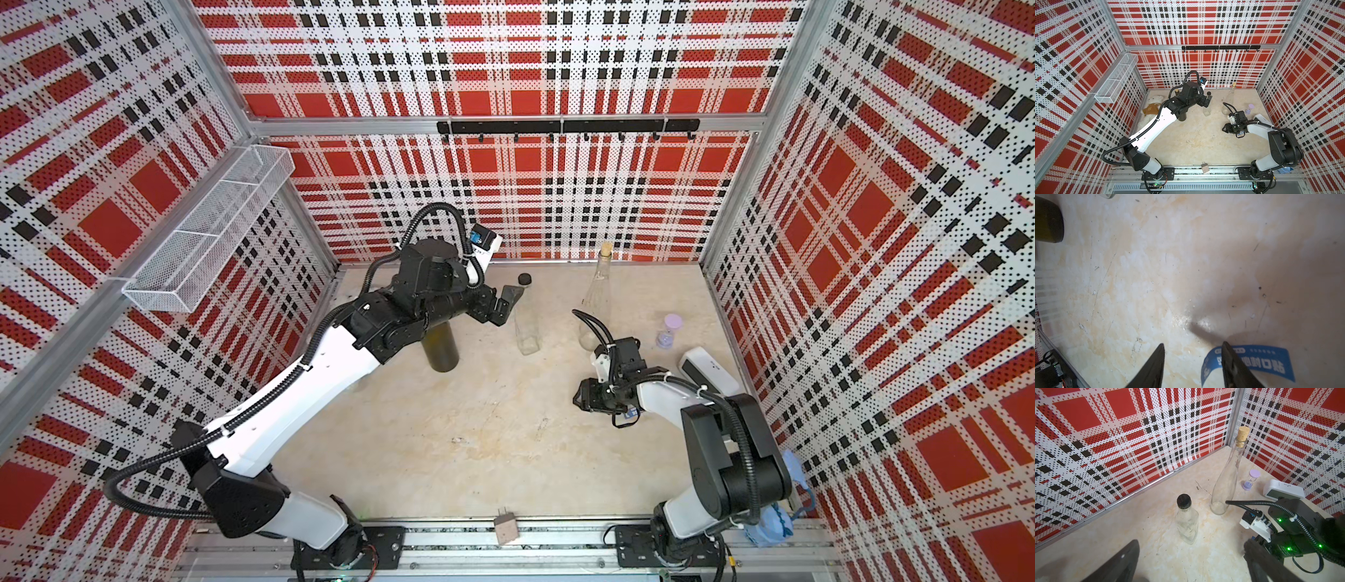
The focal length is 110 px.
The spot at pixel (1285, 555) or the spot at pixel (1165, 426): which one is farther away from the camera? the spot at pixel (1165, 426)
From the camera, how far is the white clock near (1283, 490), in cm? 45.2 cm
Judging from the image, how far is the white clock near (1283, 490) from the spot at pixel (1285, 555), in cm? 27.4 cm
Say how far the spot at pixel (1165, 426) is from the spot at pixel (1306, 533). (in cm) 54.0 cm
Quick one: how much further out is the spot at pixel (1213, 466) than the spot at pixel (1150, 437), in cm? 17.4 cm
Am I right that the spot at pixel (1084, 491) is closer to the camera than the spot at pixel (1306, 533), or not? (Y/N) N
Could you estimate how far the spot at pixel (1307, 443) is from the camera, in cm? 46.1 cm
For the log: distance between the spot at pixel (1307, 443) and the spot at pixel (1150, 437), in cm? 66.9 cm
